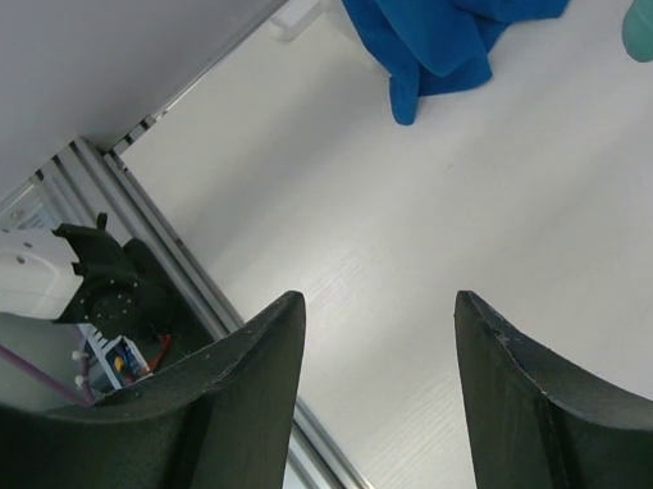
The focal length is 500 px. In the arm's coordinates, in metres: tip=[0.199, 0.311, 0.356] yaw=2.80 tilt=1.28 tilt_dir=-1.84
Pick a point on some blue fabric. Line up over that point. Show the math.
Blue fabric: at (430, 16)
Going straight down, the gripper lands at: (470, 395)
Offset right in the picture ≈ -0.009 m
Offset up in the picture ≈ 0.366 m
Picture right, in the arm's axes = (cos(yaw), sin(yaw)) = (cos(2.80), sin(2.80)) = (-0.942, 0.335)
Picture up, in the arm's axes = (-sin(yaw), cos(yaw)) = (-0.335, -0.942)
Move = offset right × picture right + offset up × picture up = -0.009 × (-0.942, 0.335) + 0.366 × (-0.335, -0.942) = (-0.114, -0.348) m
Target = tip + move = (0.199, 0.311) + (-0.114, -0.348) = (0.085, -0.037) m
Distance to move = √((-0.114)² + (-0.348)²) = 0.366 m
Lined up to begin with (within 0.02 m)? 0.366 ≥ 0.02, so no
